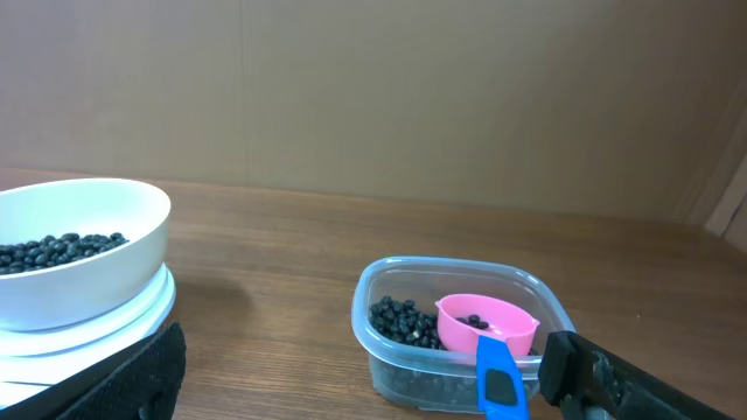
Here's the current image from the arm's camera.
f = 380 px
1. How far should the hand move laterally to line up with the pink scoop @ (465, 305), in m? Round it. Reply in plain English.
The lateral offset of the pink scoop @ (465, 305) from the gripper fingertips is 0.08 m right.
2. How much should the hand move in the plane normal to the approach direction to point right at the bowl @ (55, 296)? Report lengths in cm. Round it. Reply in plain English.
In gripper coordinates, pointing the fingers straight at the bowl @ (55, 296) calls for a shift of 21 cm left and 9 cm down.
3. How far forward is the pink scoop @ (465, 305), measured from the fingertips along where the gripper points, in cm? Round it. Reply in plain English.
The pink scoop @ (465, 305) lies ahead of the gripper tips, along the gripper axis, by 19 cm.
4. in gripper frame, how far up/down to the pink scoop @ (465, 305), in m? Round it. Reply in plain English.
In the gripper's own frame, the vertical correction needed to align with the pink scoop @ (465, 305) is 0.14 m down.
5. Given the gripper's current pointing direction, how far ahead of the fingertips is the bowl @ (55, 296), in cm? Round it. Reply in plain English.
The axial distance from the jaws to the bowl @ (55, 296) is 13 cm.
